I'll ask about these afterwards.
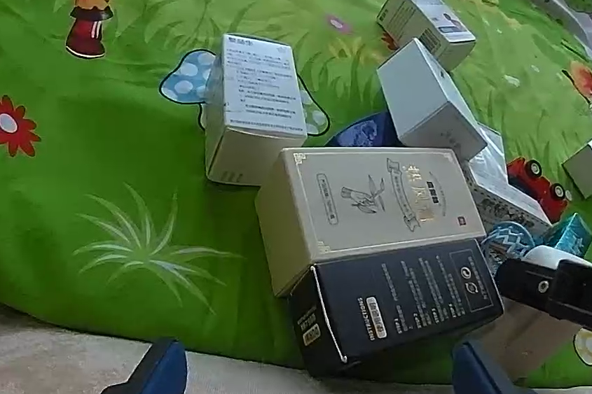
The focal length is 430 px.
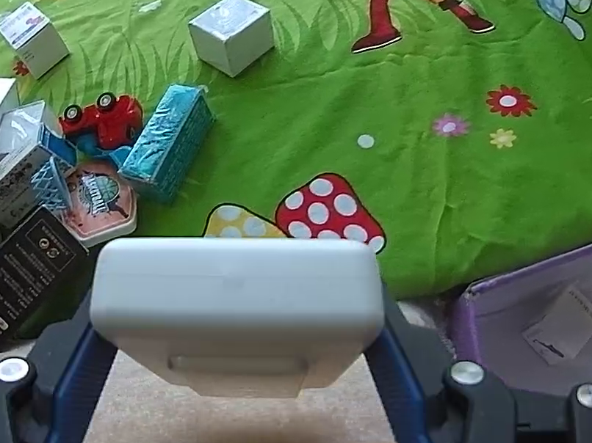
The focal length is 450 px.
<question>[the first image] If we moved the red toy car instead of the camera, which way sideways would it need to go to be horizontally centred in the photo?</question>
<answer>left</answer>
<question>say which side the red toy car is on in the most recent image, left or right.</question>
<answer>left</answer>
